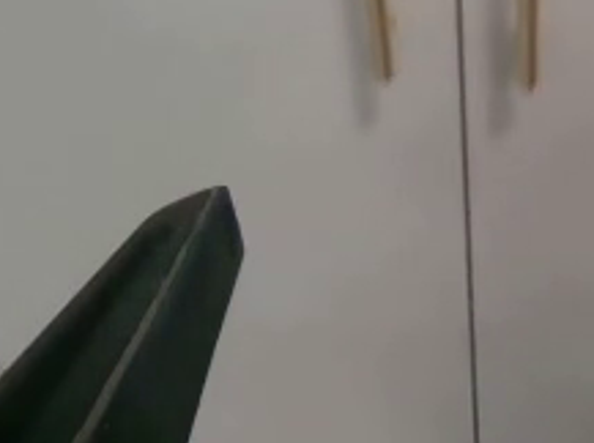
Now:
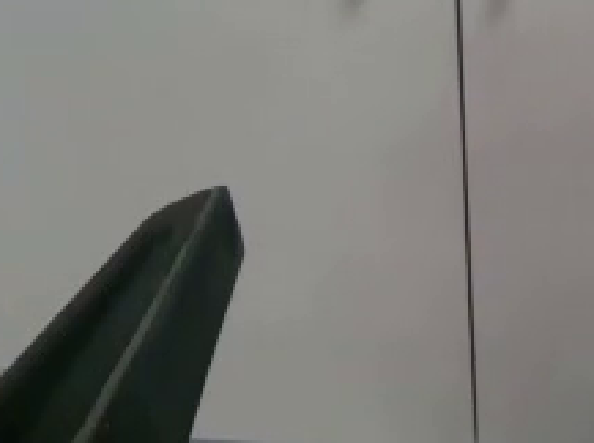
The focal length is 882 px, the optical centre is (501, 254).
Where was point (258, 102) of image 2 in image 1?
[278, 199]
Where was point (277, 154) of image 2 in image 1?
[295, 243]
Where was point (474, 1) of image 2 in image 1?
[478, 115]
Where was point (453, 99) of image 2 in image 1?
[457, 198]
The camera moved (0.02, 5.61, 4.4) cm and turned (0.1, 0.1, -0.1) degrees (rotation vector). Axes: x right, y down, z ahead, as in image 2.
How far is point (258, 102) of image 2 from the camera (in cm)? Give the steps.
Same point in image 1: (278, 199)
Lens distortion: small
With the camera's turn undone = (278, 199) rotated by (-0.1, -0.1, 0.1) degrees = (276, 200)
Parallax in y = 200 − 102 = 98 px
Pixels from centre = 200 − 254 = -54 px
Depth = (focal length × move down − pixels from centre × move ahead) ÷ parallax = (882 × 5.61 − (-54) × 4.4) ÷ 98 = (4948.02 − (-237.6)) ÷ 98 = 5185.62 ÷ 98 = 52.9 cm
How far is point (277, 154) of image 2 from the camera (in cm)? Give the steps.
Same point in image 1: (295, 243)
Lens distortion: small
With the camera's turn undone = (295, 243) rotated by (-0.1, -0.1, 0.1) degrees = (293, 244)
Parallax in y = 244 − 154 = 90 px
Pixels from centre = 244 − 254 = -10 px
Depth = (focal length × move down − pixels from centre × move ahead) ÷ parallax = (882 × 5.61 − (-10) × 4.4) ÷ 90 = (4948.02 − (-44)) ÷ 90 = 4992.02 ÷ 90 = 55.5 cm
